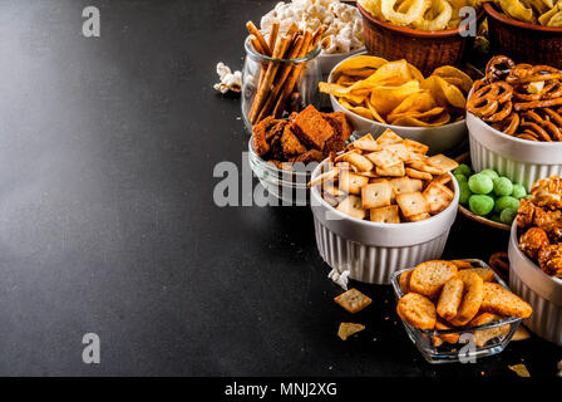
Out of the pile of crackers near column 388, row 180 and the pretzel stick near column 269, row 78, which one is the farther away? The pretzel stick
Out of the white bowl with ribbed edge near column 376, row 239 and the point at column 172, row 171, which one is the farther away? The point at column 172, row 171
Out of the small glass bowl near column 458, row 348 and the point at column 55, row 99, which one is the farther away? The point at column 55, row 99
What is the true 3D distance from the white bowl with ribbed edge near column 376, row 239 to the pretzel stick near column 269, row 78? ~20.1 cm
What's the camera's distance to the point at column 264, row 319? ~66.4 cm
What's the z-distance of the point at column 94, row 322 from the camera? ~66.5 cm
